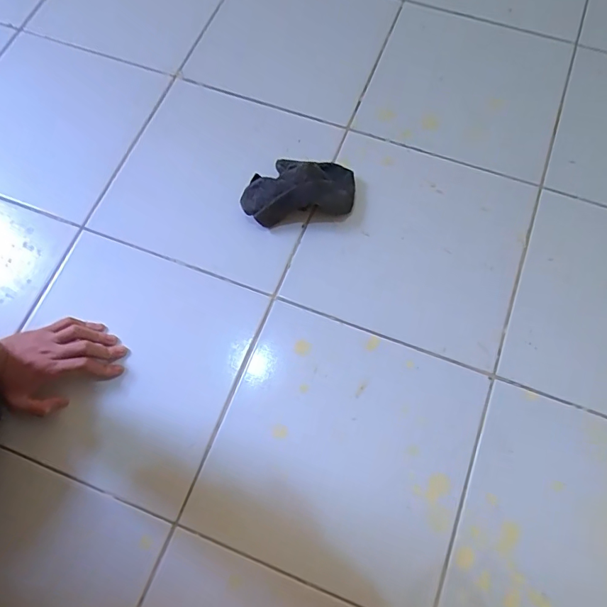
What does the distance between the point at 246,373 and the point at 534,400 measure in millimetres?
356

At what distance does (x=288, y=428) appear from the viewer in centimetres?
55.6

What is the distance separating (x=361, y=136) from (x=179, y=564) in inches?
24.41

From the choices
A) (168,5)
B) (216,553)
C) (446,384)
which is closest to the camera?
(216,553)

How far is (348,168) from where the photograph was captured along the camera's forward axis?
0.669 metres

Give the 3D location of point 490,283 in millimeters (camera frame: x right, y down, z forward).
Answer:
(251, -26, 615)

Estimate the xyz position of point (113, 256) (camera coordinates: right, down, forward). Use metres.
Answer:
(-0.268, -0.067, 0.646)

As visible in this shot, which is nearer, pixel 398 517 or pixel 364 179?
pixel 398 517

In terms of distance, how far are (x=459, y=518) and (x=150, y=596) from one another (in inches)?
13.68

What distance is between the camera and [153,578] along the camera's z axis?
49.7 cm

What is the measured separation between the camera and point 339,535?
51.9 centimetres

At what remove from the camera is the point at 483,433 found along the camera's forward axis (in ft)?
1.789

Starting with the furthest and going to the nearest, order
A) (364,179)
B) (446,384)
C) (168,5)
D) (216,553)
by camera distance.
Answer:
(168,5) > (364,179) > (446,384) > (216,553)

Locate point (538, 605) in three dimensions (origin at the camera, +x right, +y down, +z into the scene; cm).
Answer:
(25.0, 32.1, 48.7)

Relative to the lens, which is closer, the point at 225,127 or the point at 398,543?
the point at 398,543

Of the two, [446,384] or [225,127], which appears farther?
[225,127]

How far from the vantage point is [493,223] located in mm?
652

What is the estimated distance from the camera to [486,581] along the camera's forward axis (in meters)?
0.495

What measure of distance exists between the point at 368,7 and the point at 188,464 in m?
0.811

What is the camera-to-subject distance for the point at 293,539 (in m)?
0.518

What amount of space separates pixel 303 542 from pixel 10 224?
588 millimetres

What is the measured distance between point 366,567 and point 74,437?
1.232 feet

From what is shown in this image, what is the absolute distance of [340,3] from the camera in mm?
857
